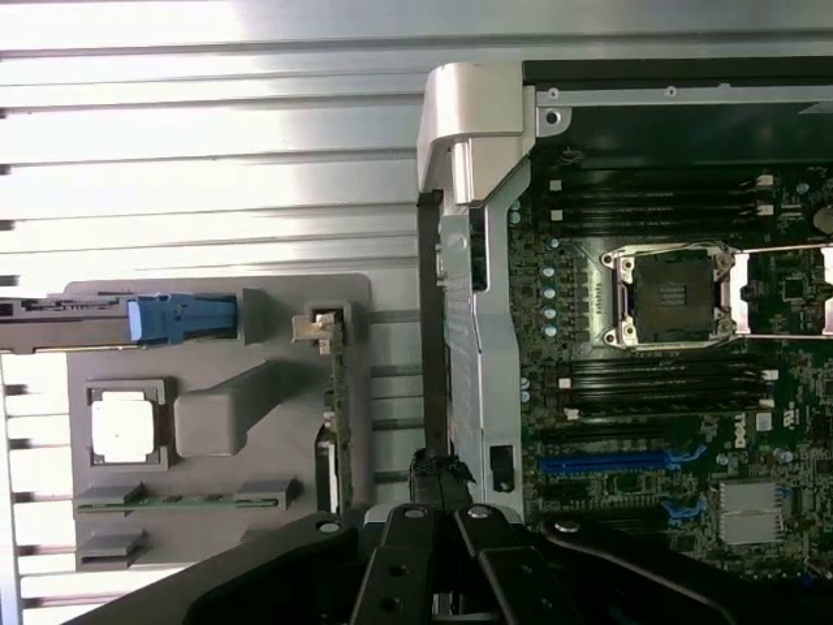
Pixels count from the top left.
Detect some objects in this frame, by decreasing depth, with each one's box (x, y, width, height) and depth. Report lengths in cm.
- green computer motherboard: [509, 154, 324, 425], 36.6 cm
- green expansion card: [325, 323, 28, 190], 29.5 cm

